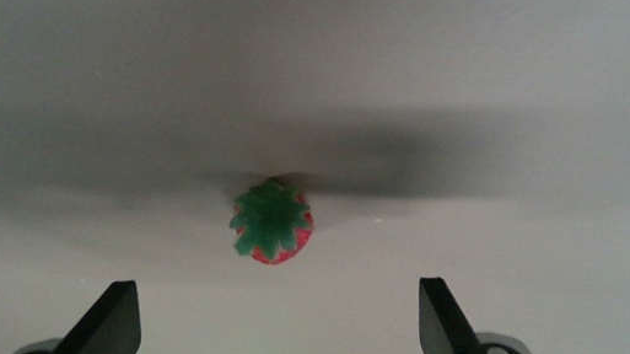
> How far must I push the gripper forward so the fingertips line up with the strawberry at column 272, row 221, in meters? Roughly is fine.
About 0.02 meters along the axis.
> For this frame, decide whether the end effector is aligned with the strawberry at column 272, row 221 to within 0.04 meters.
yes
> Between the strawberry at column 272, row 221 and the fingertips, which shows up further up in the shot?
The strawberry at column 272, row 221 is further up in the shot.
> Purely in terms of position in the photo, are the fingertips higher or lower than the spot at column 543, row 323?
In the photo, the fingertips appear higher than the spot at column 543, row 323.
